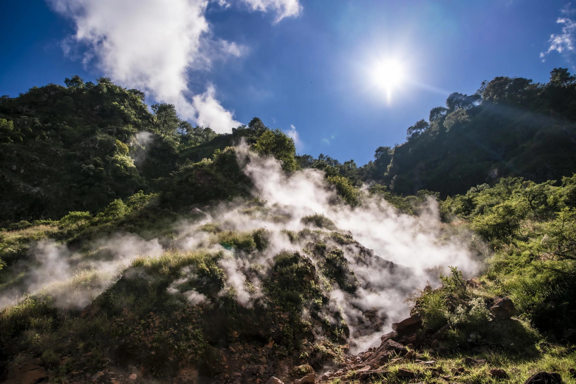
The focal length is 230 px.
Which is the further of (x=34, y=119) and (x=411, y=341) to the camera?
(x=34, y=119)

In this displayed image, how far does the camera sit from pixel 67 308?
18.8 ft

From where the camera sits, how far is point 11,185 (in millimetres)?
22000

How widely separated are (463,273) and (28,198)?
3492cm

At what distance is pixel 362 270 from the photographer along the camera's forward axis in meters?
11.3

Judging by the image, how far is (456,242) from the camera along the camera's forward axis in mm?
14930

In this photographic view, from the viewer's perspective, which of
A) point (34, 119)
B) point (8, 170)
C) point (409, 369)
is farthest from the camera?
point (34, 119)

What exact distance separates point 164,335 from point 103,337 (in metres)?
1.26

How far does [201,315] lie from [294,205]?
1203 cm

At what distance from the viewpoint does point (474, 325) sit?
17.9 feet

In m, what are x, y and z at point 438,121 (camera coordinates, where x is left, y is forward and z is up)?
(-50.50, 78.25, 23.77)

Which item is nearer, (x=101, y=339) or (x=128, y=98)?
(x=101, y=339)

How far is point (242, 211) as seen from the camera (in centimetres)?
1587

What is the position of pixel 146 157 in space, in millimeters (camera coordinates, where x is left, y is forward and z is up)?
(23035, 37875, 5601)

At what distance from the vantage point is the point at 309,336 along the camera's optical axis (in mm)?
6914

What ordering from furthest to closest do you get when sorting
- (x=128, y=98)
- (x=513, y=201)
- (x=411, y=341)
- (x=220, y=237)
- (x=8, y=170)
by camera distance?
(x=128, y=98)
(x=8, y=170)
(x=513, y=201)
(x=220, y=237)
(x=411, y=341)

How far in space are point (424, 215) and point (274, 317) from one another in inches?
1420

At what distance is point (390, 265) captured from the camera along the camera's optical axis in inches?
483

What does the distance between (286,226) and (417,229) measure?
1691cm

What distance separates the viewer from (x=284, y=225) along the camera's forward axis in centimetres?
1286

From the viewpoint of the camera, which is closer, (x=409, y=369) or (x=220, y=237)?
(x=409, y=369)

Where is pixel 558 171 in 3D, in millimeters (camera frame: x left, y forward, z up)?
(-46222, 39844, 3476)

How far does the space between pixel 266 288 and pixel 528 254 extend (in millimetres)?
8434
